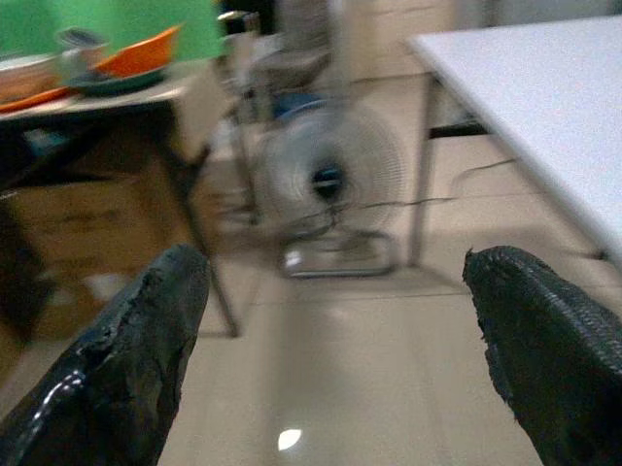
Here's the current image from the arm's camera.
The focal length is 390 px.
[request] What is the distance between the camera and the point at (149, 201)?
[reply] It's roughly 37.6 inches from the lens.
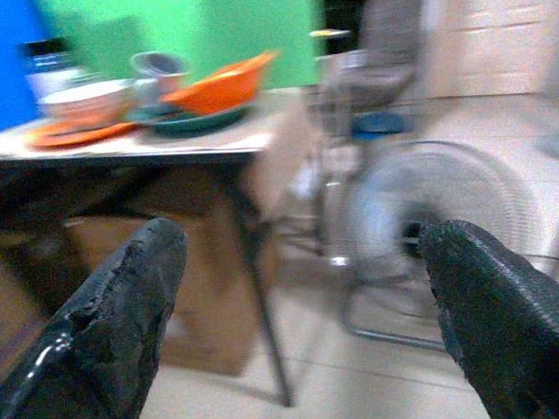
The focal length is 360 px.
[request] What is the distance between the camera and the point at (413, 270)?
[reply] It's roughly 33.8 inches from the lens.
